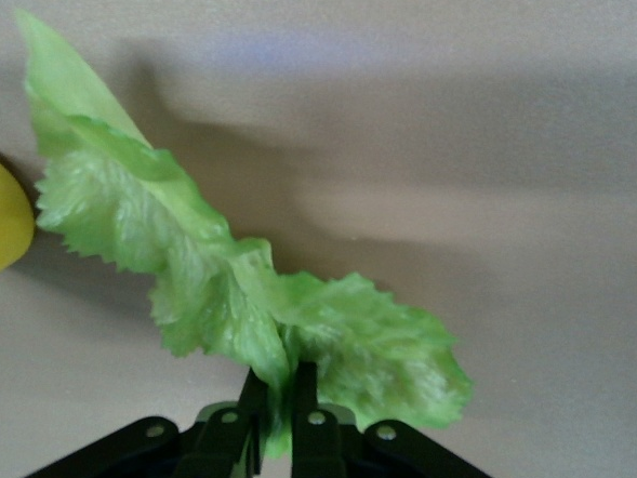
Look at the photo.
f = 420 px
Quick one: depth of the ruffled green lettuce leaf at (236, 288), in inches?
5.1 in.
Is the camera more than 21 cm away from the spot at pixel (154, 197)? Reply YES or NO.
NO.
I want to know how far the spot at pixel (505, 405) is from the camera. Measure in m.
0.156 m.
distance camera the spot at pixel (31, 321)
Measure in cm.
17.1 cm.
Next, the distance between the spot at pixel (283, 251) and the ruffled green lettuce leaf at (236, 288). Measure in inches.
0.8 in.
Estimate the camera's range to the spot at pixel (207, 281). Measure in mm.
128 mm.
